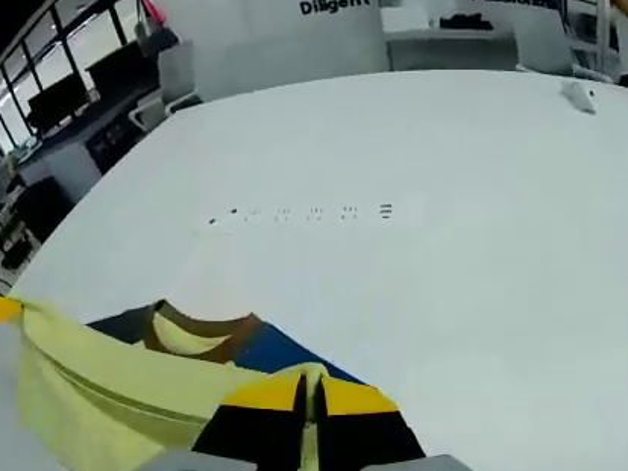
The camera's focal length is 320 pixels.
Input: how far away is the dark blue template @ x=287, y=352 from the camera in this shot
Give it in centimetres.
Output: 25.4 centimetres
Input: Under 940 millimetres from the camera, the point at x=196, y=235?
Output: Yes
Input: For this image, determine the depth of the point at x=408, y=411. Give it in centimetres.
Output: 19.9 centimetres
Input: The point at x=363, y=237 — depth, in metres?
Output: 0.341 metres
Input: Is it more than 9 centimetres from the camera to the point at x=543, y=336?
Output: Yes
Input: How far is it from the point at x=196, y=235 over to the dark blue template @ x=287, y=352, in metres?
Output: 0.228 metres
